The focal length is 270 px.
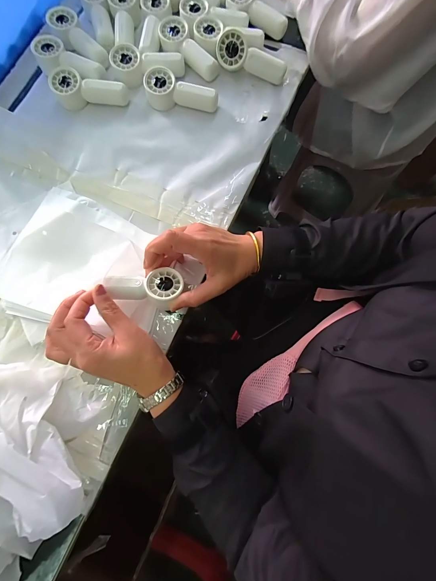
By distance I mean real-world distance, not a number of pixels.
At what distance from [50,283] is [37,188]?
0.16 meters

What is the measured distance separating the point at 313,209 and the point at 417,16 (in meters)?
0.79

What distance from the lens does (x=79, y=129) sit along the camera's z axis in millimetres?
420

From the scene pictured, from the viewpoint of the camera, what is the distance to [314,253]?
35.2 cm

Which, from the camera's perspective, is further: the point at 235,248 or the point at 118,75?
the point at 118,75

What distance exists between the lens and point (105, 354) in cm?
27.8

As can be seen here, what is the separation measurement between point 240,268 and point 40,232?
0.901 ft

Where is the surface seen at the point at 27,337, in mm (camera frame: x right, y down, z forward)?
(-252, 62, 360)

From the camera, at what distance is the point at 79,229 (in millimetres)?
362

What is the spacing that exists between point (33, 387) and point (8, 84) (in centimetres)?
48.6

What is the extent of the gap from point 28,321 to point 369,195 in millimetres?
892

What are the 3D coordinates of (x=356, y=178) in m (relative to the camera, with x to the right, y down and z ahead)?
(0.395, -0.320, 0.765)

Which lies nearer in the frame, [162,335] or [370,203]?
[162,335]

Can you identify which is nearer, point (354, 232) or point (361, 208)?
point (354, 232)

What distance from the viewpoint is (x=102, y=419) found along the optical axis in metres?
0.34

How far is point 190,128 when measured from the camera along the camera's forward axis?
42.2 cm

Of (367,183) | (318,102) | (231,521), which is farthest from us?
(367,183)

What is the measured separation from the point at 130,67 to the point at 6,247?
0.33 meters

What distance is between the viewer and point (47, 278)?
1.189 ft

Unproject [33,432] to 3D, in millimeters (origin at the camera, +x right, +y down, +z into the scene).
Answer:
(-205, 157, 303)

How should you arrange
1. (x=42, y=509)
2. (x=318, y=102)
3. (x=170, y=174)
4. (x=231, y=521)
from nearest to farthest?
1. (x=42, y=509)
2. (x=231, y=521)
3. (x=170, y=174)
4. (x=318, y=102)

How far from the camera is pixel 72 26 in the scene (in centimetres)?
42.9

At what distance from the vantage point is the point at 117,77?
42.8cm
